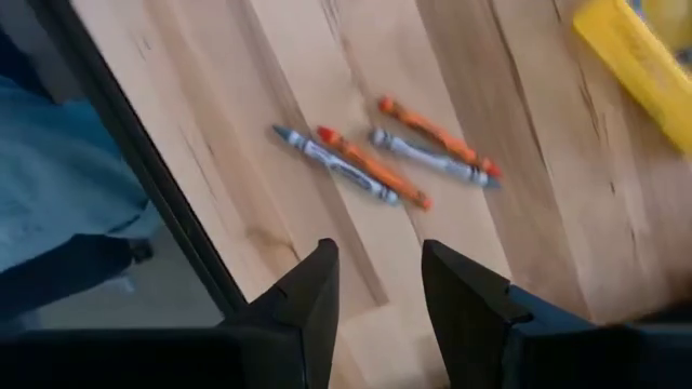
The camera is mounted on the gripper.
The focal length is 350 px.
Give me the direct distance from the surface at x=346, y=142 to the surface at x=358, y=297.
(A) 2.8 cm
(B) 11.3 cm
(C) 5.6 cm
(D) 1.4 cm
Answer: B
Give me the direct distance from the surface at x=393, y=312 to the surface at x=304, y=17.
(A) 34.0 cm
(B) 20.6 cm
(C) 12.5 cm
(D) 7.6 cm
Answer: B
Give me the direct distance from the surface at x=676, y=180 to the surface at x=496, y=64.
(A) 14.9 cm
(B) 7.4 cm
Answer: A
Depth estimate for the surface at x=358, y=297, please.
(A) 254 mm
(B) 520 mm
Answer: A
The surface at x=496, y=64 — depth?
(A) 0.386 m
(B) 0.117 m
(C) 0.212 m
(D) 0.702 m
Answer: C
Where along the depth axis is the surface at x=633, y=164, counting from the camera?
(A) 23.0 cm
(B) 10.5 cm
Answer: A
